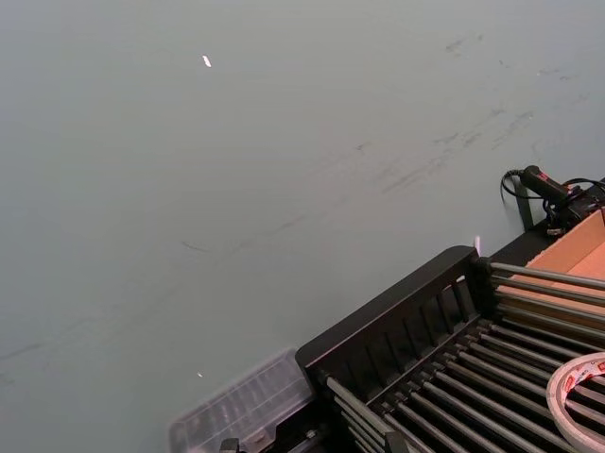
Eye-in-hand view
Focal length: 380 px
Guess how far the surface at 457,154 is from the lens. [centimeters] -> Roughly 50.1cm.
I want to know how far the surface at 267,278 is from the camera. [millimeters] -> 426mm, roughly.
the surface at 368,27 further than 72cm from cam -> no
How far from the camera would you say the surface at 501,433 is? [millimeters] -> About 295mm from the camera.
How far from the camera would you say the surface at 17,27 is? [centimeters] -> Roughly 30.3cm from the viewpoint.
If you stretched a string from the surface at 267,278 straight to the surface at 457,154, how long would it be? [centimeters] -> ~30.1cm
